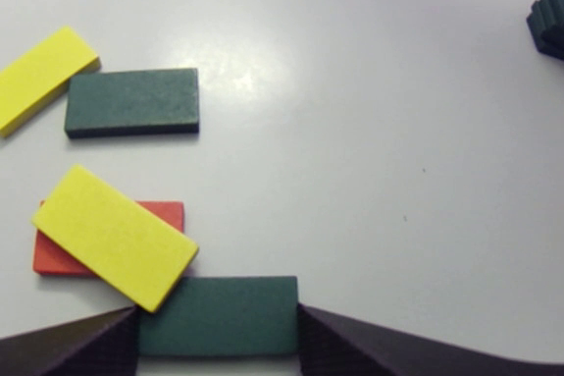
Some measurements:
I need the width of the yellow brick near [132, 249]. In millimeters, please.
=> 20 millimeters
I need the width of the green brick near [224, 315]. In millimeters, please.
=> 23 millimeters
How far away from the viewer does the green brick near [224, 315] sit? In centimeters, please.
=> 12.4 centimeters
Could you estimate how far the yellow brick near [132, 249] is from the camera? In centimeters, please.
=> 11.2 centimeters
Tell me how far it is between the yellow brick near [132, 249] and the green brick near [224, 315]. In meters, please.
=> 0.033 meters
